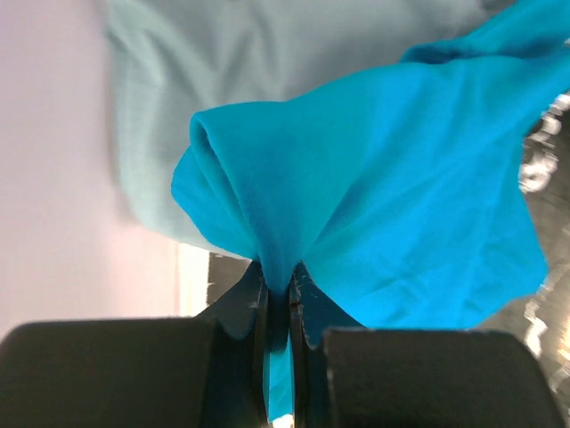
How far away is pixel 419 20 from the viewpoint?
204mm

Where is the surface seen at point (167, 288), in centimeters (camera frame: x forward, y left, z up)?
(35.7, 12.2, -7.3)

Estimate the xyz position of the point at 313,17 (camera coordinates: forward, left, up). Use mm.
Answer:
(219, -18, 127)

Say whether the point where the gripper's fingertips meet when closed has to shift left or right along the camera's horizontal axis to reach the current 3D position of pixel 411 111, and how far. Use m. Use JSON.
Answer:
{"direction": "right", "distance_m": 0.067}

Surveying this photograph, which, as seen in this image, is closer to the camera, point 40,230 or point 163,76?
point 40,230

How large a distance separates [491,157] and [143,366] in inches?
9.98

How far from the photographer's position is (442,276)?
0.831 feet

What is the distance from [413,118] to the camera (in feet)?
0.600

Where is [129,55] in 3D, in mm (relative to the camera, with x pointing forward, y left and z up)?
(226, 103, 106)

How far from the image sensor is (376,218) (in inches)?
7.78

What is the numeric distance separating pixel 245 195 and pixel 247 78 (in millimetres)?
158

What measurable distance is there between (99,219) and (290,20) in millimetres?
188

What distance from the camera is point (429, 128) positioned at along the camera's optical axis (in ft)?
0.618

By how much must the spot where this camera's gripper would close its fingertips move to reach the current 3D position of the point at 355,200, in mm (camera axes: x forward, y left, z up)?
(27, -37, 28)

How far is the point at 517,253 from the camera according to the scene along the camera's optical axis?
0.259m

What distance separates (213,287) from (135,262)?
81 mm

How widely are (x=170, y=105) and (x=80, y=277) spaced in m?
0.135

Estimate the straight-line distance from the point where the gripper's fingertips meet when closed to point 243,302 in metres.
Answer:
0.060

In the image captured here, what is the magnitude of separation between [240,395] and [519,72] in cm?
24.1

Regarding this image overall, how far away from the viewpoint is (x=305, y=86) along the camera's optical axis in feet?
0.769

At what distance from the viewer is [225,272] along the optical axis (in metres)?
0.335

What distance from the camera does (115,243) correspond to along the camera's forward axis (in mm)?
264

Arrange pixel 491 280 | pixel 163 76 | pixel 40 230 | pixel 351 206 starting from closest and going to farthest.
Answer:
pixel 351 206, pixel 40 230, pixel 163 76, pixel 491 280

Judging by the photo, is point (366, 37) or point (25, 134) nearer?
point (25, 134)

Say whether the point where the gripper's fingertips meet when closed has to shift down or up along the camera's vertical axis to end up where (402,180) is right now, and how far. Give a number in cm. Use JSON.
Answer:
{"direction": "up", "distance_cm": 3.9}

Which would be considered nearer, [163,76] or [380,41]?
[380,41]

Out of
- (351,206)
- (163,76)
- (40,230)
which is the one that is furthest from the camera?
(163,76)
